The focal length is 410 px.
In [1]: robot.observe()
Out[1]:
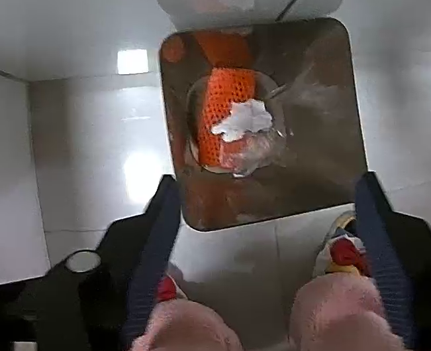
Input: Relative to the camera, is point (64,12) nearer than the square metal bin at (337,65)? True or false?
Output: True
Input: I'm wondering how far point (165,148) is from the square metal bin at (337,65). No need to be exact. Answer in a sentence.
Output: The square metal bin at (337,65) and point (165,148) are 39 cm apart.
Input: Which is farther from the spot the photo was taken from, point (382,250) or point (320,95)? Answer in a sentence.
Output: From the camera's viewpoint, the farther of point (382,250) and point (320,95) is point (320,95).
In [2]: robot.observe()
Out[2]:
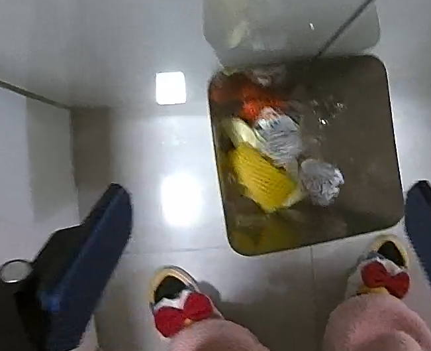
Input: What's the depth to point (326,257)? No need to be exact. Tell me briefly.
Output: The camera sees point (326,257) at a depth of 77 cm.
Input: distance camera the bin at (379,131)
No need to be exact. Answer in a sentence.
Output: The distance from the camera to the bin at (379,131) is 42 cm.
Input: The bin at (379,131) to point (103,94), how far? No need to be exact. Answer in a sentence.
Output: The distance separating the bin at (379,131) and point (103,94) is roughly 39 cm.
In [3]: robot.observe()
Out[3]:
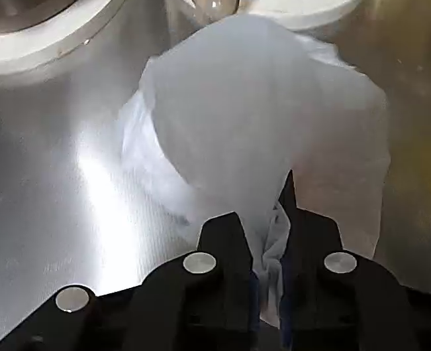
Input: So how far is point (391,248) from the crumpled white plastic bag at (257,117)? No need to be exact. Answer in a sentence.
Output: The distance from point (391,248) to the crumpled white plastic bag at (257,117) is 12 cm.
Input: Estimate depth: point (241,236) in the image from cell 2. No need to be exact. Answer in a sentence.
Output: The depth at point (241,236) in the image from cell 2 is 42 cm.
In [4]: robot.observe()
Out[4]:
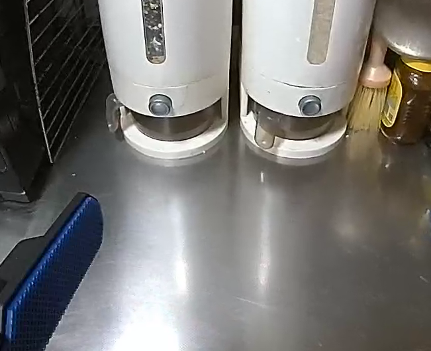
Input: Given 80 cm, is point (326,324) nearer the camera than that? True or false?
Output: True
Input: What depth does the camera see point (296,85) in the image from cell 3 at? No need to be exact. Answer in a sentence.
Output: Point (296,85) in the image from cell 3 lies at roughly 10 cm from the camera.
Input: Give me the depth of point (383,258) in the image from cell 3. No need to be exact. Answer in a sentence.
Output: From the lens, point (383,258) in the image from cell 3 is about 18 cm away.
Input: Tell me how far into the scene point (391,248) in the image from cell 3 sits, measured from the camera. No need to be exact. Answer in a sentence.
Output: The camera sees point (391,248) in the image from cell 3 at a depth of 18 cm.
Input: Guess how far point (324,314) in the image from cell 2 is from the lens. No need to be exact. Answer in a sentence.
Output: The range from the camera to point (324,314) in the image from cell 2 is 78 cm.
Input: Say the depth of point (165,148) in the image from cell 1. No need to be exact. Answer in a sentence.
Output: In camera coordinates, point (165,148) in the image from cell 1 has a depth of 72 cm.
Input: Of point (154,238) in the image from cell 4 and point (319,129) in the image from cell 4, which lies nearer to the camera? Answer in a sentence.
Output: Out of point (154,238) in the image from cell 4 and point (319,129) in the image from cell 4, closest to the camera is point (154,238) in the image from cell 4.
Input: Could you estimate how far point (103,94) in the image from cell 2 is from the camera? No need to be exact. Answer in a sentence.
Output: Along the camera's viewing axis, point (103,94) in the image from cell 2 is 58 cm out.
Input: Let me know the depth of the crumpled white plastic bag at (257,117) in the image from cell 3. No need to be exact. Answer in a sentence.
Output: The photo places the crumpled white plastic bag at (257,117) in the image from cell 3 at a depth of 10 cm.
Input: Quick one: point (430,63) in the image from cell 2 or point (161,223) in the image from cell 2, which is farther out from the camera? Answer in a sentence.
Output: In terms of distance to the camera, between point (161,223) in the image from cell 2 and point (430,63) in the image from cell 2 the larger belongs to point (161,223) in the image from cell 2.
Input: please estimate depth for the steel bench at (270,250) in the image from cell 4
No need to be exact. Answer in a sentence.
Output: Looking through the camera, the steel bench at (270,250) in the image from cell 4 is about 44 cm away.
